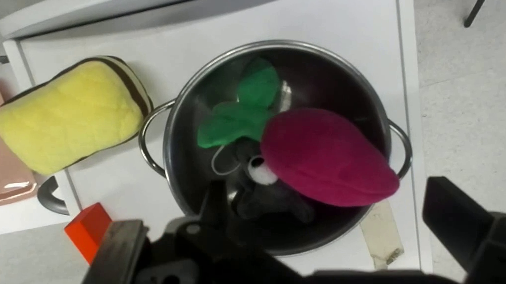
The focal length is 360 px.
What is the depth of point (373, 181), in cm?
17.6
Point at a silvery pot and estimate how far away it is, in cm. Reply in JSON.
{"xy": [270, 44], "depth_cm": 17.9}
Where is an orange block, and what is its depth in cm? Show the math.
Location: (89, 230)
Opposite edges: (75, 245), (111, 219)
Size in the image = sqrt((111 - 75)^2 + (245 - 219)^2) = 44 px
Physical size ≈ 3.0 cm
Depth = focal length * physical size / size in the image = 360 * 3.0 / 44 = 24.5 cm
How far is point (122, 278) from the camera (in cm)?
8.7
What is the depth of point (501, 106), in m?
1.04
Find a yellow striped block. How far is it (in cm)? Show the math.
Location: (71, 117)
Opposite edges: (11, 150), (140, 81)
Size in the image = sqrt((140 - 11)^2 + (150 - 81)^2) = 146 px
Physical size ≈ 8.2 cm
Depth = focal length * physical size / size in the image = 360 * 8.2 / 146 = 20.2 cm
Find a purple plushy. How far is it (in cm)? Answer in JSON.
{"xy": [327, 159], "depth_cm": 17.5}
